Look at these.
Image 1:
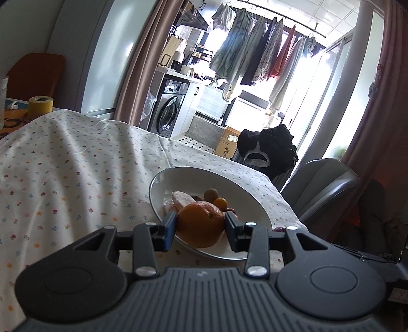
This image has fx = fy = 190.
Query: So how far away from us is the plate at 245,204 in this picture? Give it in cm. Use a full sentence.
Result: The distance from the camera to the plate at 245,204 comes out to 34.5 cm.
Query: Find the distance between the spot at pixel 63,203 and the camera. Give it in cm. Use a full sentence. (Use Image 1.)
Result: The camera is separated from the spot at pixel 63,203 by 20.4 cm.
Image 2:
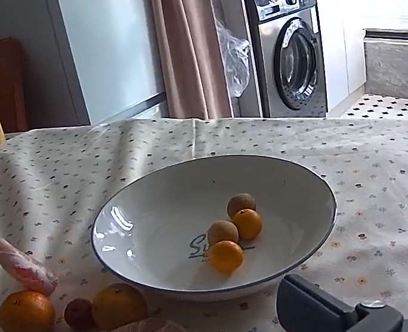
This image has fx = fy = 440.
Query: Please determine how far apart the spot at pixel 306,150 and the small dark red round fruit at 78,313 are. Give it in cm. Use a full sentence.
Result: The direct distance between the spot at pixel 306,150 and the small dark red round fruit at 78,313 works out to 33.6 cm.
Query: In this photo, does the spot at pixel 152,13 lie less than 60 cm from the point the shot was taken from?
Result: no
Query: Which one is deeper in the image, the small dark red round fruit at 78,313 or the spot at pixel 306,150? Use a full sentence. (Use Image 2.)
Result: Between the spot at pixel 306,150 and the small dark red round fruit at 78,313, the object deeper in the scene is the spot at pixel 306,150.
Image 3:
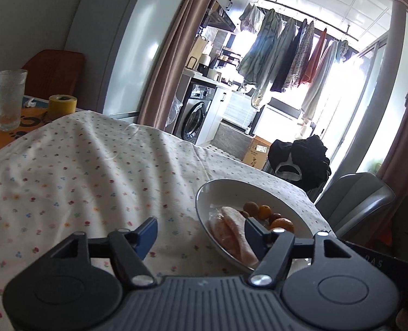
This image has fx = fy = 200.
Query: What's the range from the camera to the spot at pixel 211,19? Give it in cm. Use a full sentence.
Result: The camera is separated from the spot at pixel 211,19 by 165.2 cm.
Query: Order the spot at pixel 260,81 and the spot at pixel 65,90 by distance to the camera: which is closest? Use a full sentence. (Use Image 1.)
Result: For the spot at pixel 260,81 versus the spot at pixel 65,90, closer to the camera is the spot at pixel 65,90.
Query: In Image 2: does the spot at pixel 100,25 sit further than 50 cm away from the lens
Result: yes
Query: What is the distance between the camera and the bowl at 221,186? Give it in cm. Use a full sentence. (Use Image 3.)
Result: Relative to the camera, the bowl at 221,186 sits at a depth of 33.3 cm.
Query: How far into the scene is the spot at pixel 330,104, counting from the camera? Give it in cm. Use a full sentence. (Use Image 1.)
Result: The distance from the camera to the spot at pixel 330,104 comes out to 105.3 cm.
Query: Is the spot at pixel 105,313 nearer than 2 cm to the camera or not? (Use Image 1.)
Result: no
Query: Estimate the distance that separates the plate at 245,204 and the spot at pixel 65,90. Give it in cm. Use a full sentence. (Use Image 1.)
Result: The Euclidean distance from the plate at 245,204 to the spot at pixel 65,90 measures 106.8 cm.
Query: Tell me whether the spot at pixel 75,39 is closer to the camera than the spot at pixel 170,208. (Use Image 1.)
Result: no
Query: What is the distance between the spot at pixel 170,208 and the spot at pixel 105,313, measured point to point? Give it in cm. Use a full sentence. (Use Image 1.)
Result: The Euclidean distance from the spot at pixel 170,208 to the spot at pixel 105,313 measures 21.9 cm.
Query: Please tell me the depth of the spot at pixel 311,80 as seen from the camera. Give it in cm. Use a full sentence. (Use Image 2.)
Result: The spot at pixel 311,80 sits 216.8 cm from the camera.
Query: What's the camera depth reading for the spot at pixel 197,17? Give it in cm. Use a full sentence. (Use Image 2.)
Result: Along the camera's viewing axis, the spot at pixel 197,17 is 141.8 cm out.
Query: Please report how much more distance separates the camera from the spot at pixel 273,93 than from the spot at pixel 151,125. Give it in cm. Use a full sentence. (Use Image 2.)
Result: The spot at pixel 273,93 is more remote from the camera than the spot at pixel 151,125 by 124.9 cm.
